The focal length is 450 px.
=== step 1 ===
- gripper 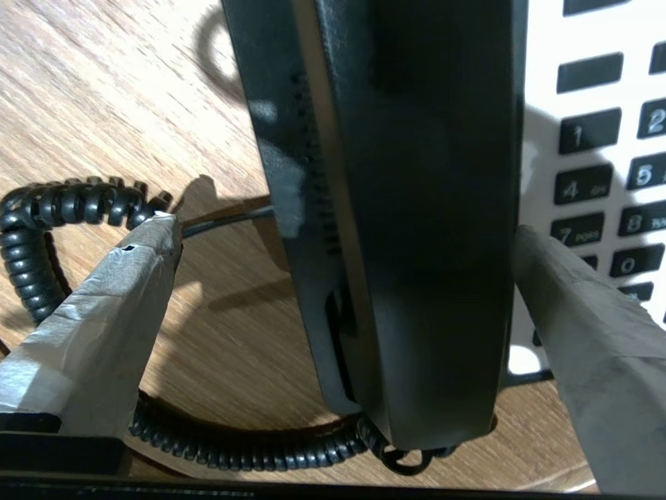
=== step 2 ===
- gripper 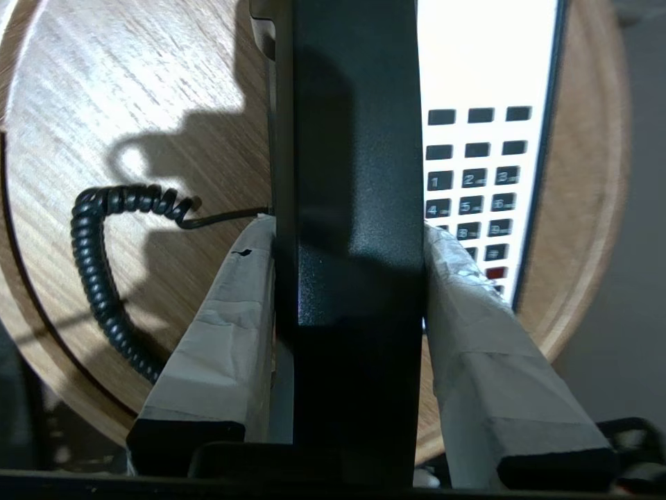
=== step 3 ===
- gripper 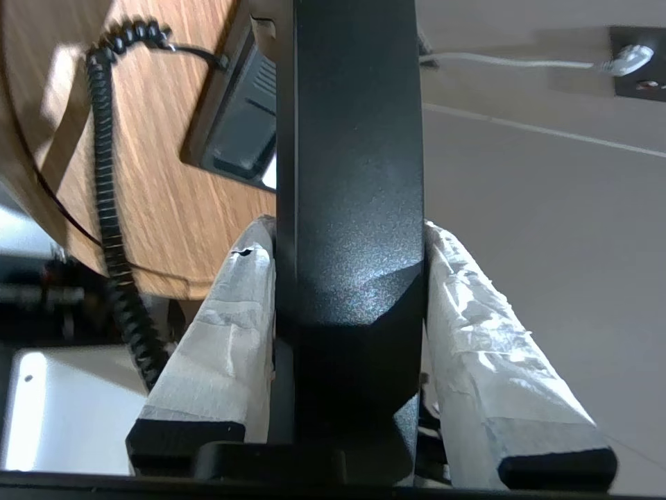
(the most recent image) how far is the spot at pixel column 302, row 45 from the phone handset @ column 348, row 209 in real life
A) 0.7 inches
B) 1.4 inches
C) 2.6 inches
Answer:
B
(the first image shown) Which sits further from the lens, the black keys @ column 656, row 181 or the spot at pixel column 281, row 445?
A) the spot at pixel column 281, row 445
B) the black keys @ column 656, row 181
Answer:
A
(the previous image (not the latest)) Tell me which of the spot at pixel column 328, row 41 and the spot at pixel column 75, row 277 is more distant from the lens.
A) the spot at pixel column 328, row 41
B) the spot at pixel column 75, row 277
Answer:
B
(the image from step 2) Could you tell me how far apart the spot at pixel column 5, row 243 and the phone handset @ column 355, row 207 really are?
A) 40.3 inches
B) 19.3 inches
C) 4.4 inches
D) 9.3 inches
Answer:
D
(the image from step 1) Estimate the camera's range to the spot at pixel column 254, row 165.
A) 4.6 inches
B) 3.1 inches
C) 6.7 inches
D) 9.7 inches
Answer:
C
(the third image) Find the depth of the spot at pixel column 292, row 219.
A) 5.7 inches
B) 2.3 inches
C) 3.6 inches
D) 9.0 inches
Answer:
C
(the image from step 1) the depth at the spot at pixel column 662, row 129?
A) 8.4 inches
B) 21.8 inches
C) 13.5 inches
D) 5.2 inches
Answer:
D
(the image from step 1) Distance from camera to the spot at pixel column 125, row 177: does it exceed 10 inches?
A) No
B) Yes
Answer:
A
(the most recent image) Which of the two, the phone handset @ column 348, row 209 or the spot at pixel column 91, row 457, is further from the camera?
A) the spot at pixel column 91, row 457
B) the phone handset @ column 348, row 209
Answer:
A
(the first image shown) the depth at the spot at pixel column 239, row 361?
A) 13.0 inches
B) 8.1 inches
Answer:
B
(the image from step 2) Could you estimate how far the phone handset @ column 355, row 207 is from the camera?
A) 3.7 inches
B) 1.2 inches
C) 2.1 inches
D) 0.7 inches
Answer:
A
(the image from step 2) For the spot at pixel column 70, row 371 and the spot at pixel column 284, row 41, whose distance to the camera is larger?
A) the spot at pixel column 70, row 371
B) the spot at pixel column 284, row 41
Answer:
A
